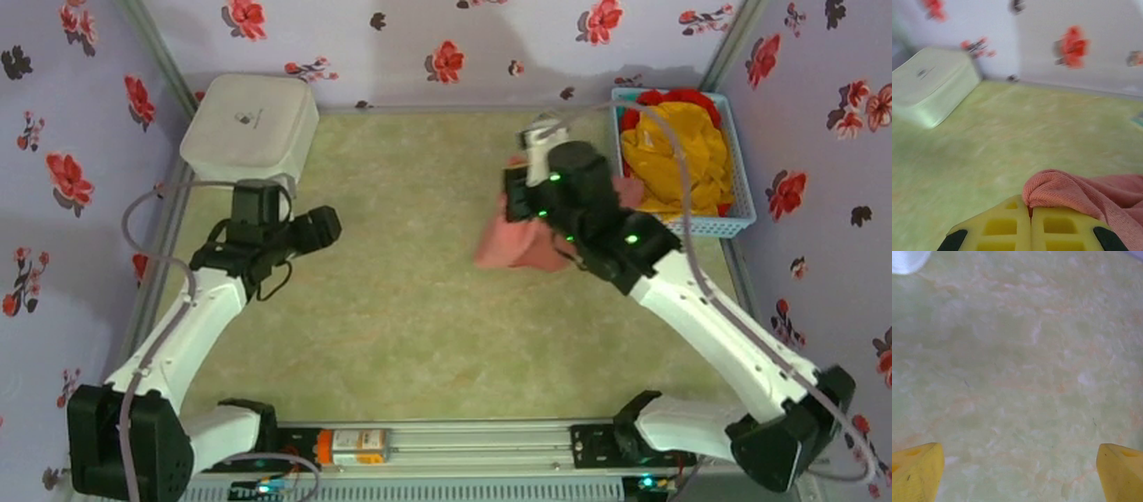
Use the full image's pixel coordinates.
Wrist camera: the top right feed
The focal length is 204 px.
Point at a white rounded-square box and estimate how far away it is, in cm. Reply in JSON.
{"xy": [925, 92], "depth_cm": 54.4}
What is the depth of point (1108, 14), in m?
0.43
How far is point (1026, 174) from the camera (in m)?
0.45
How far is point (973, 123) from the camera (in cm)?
57.0
